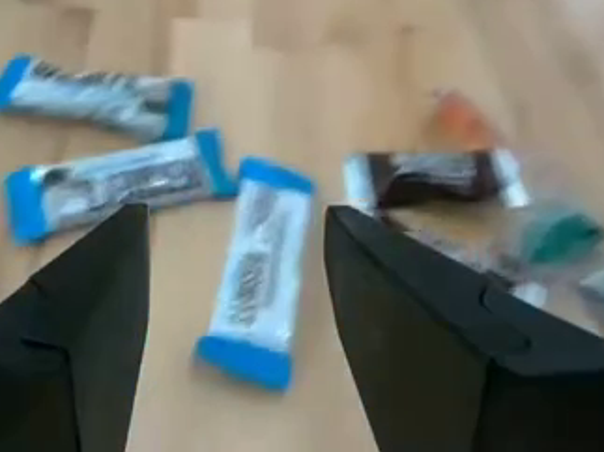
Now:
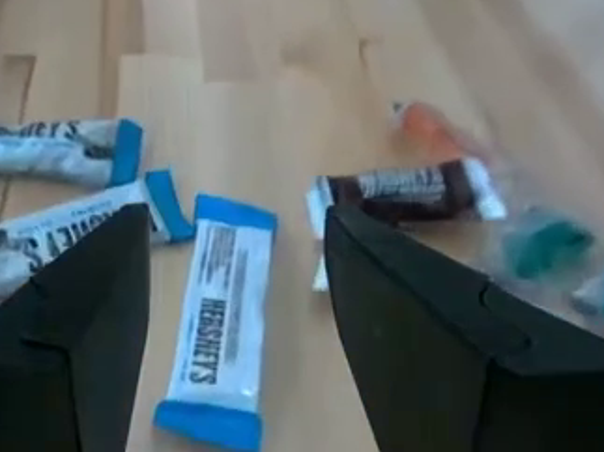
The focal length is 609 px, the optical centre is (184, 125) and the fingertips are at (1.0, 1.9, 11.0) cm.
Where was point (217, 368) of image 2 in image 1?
[256, 312]
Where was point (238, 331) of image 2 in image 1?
[276, 282]
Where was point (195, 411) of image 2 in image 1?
[234, 348]
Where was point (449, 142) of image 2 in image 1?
[481, 132]
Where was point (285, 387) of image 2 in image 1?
[314, 335]
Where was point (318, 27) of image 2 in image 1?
[363, 10]
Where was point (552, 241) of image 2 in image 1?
[568, 232]
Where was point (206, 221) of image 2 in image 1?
[250, 181]
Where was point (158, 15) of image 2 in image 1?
out of view
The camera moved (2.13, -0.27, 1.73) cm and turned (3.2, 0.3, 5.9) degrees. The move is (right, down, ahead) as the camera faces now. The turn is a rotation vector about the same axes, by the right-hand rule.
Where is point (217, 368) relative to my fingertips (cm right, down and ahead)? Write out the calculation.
Same point in image 1: (256, 312)
Lens distortion: small
Corrected for the turn = (256, 312) rotated by (-3.2, -0.3, -5.9) degrees = (275, 341)
Disparity in x = 275 - 217 = 58 px
Pixels from centre = 275 - 184 = 91 px
Depth = (focal length × move right - pixels from centre × move ahead) / disparity = (609 × 2.13 - 91 × 1.73) / 58 = (1297.17 - 157.43) / 58 = 1139.74 / 58 = 19.7 cm
Right of the camera = (x - centre x) × depth / focal length = (217 - 184) × 19.7 / 609 = 1.1 cm
Down from the camera = (y - centre y) × depth / focal length = (368 - 125) × 19.7 / 609 = 7.9 cm
Offset = (right, down, depth) - fingertips = (1.1, 7.9, 19.7) - (1.0, 1.9, 11.0) = (0.1, 6.0, 8.7) cm
Between the fingers? no
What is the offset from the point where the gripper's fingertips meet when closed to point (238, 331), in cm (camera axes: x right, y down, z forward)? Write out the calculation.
Same point in image 1: (276, 282)
Lens distortion: small
Corrected for the turn = (276, 282) rotated by (-3.2, -0.3, -5.9) degrees = (292, 308)
Disparity in x = 292 - 238 = 54 px
Pixels from centre = 292 - 184 = 108 px
Depth = (focal length × move right - pixels from centre × move ahead) / disparity = (609 × 2.13 - 108 × 1.73) / 54 = (1297.17 - 186.84) / 54 = 1110.33 / 54 = 20.6 cm
Right of the camera = (x - centre x) × depth / focal length = (238 - 184) × 20.6 / 609 = 1.8 cm
Down from the camera = (y - centre y) × depth / focal length = (331 - 125) × 20.6 / 609 = 7.0 cm
Offset = (right, down, depth) - fingertips = (1.8, 7.0, 20.6) - (1.0, 1.9, 11.0) = (0.8, 5.1, 9.6) cm
Between the fingers? no
